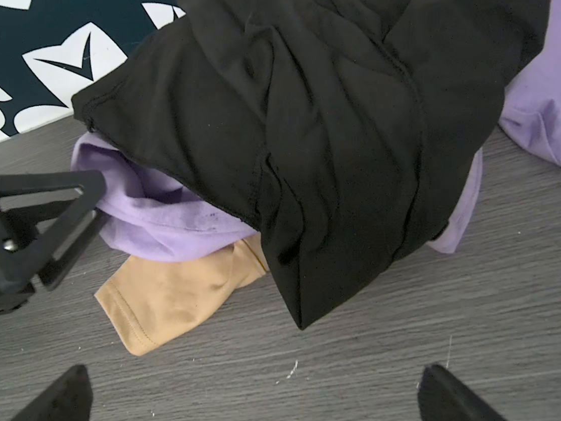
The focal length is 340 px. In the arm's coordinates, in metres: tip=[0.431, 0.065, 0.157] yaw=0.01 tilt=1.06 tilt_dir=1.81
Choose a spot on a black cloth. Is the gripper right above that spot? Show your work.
Black cloth: pixel (315, 99)
Going straight down, the gripper lands at: (342, 394)
Offset right in the picture ≈ 0.016 m, ignoring height (the point only appears left of the landing spot because of the viewpoint)
Offset up in the picture ≈ 0.146 m
Picture right, in the arm's axes = (cos(yaw), sin(yaw)) = (cos(0.01), sin(0.01)) = (1.000, 0.010)
Picture up, in the arm's axes = (-sin(yaw), cos(yaw)) = (-0.010, 1.000)
Move = offset right × picture right + offset up × picture up = 0.016 × (1.000, 0.010) + 0.146 × (-0.010, 1.000) = (0.015, 0.146) m
Target = tip + move = (0.431, 0.065) + (0.015, 0.146) = (0.446, 0.211) m
Distance to move = √(0.015² + 0.146²) = 0.147 m
Lined up (within 0.02 m)? 0.147 ≥ 0.02, so no
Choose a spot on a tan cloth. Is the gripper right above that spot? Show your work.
Tan cloth: pixel (157, 299)
Going straight down, the gripper lands at: (342, 394)
Offset right in the picture ≈ -0.133 m
Offset up in the picture ≈ 0.062 m
Picture right, in the arm's axes = (cos(yaw), sin(yaw)) = (cos(0.01), sin(0.01)) = (1.000, 0.010)
Picture up, in the arm's axes = (-sin(yaw), cos(yaw)) = (-0.010, 1.000)
Move = offset right × picture right + offset up × picture up = -0.133 × (1.000, 0.010) + 0.062 × (-0.010, 1.000) = (-0.134, 0.061) m
Target = tip + move = (0.431, 0.065) + (-0.134, 0.061) = (0.297, 0.126) m
Distance to move = √((-0.134)² + 0.061²) = 0.147 m
Lined up (within 0.02 m)? 0.147 ≥ 0.02, so no
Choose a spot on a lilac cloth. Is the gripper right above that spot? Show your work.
Lilac cloth: pixel (164, 225)
Going straight down, the gripper lands at: (342, 394)
Offset right in the picture ≈ -0.104 m
Offset up in the picture ≈ 0.099 m
Picture right, in the arm's axes = (cos(yaw), sin(yaw)) = (cos(0.01), sin(0.01)) = (1.000, 0.010)
Picture up, in the arm's axes = (-sin(yaw), cos(yaw)) = (-0.010, 1.000)
Move = offset right × picture right + offset up × picture up = -0.104 × (1.000, 0.010) + 0.099 × (-0.010, 1.000) = (-0.105, 0.098) m
Target = tip + move = (0.431, 0.065) + (-0.105, 0.098) = (0.326, 0.163) m
Distance to move = √((-0.105)² + 0.098²) = 0.144 m
Lined up (within 0.02 m)? 0.144 ≥ 0.02, so no
